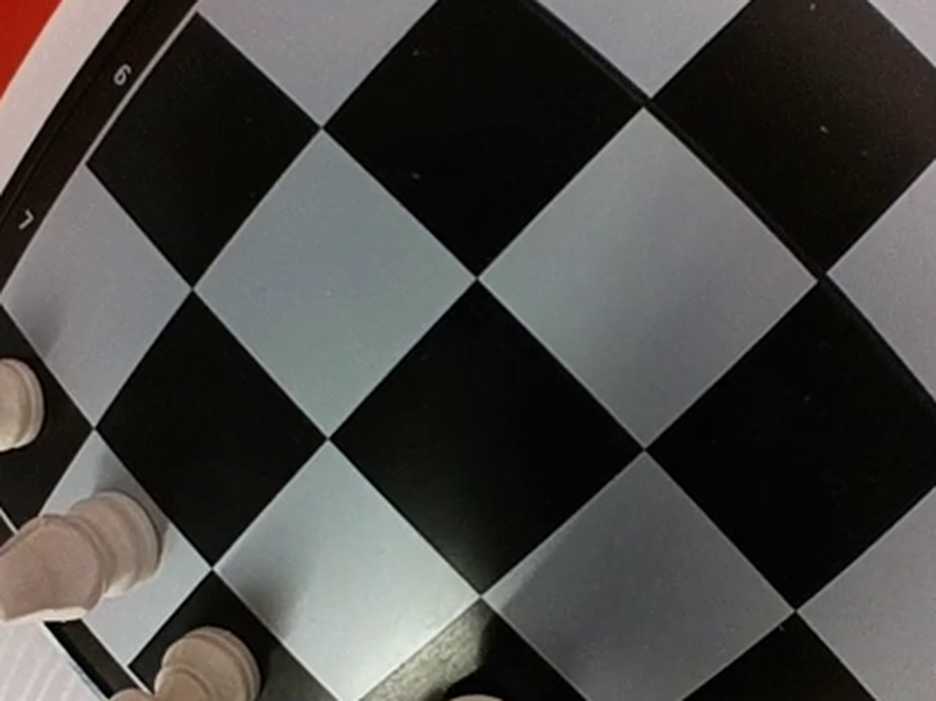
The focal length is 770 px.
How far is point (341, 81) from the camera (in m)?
0.101
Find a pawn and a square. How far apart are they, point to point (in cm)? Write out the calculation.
Pawn: at (207, 684), depth ≈ 11.0 cm
Square: at (650, 276), depth ≈ 9.6 cm
Offset across the image ≈ 8.8 cm
Depth offset = 11.0 - 9.6 = 1.4 cm
Total distance = sqrt(offset across the image^2 + depth offset^2) = sqrt(8.8^2 + 1.4^2) = 8.9 cm
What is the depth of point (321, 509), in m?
0.112
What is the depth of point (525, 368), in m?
0.101
